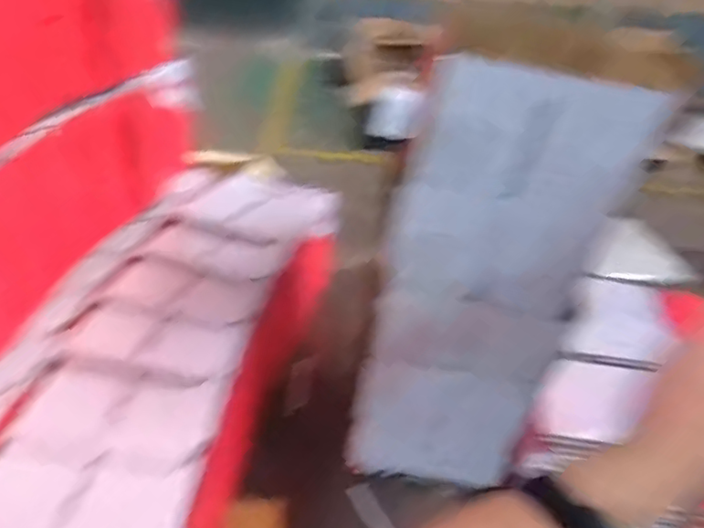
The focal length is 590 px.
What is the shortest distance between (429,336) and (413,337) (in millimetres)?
17

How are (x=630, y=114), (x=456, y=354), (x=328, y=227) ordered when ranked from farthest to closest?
(x=328, y=227) → (x=456, y=354) → (x=630, y=114)

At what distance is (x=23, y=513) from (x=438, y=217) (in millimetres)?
418

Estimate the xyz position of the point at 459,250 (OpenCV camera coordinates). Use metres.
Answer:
(0.094, -0.012, 0.524)

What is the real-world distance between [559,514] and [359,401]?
0.364m

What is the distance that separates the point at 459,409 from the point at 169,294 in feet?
1.118

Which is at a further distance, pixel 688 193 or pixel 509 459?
pixel 509 459

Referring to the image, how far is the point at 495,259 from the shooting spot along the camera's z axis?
0.523 metres

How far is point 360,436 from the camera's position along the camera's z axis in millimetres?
678

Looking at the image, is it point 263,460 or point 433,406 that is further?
point 263,460

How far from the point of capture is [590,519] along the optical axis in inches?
12.23

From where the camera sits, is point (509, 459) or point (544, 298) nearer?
point (544, 298)

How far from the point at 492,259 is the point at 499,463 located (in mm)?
277

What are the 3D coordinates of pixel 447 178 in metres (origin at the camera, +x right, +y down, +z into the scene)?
(0.078, -0.069, 0.485)

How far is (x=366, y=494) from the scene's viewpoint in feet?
2.246

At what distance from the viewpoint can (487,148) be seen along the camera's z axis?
467 mm

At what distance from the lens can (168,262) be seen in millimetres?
701

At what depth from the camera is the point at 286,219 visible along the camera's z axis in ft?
3.062

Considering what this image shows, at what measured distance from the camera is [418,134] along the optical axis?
469 millimetres

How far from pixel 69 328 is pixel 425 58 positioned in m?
2.276

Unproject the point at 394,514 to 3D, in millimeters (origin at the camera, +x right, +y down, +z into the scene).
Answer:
(49, 288, 683)

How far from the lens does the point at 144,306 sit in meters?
0.641

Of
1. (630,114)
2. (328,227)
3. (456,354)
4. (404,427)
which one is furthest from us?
(328,227)
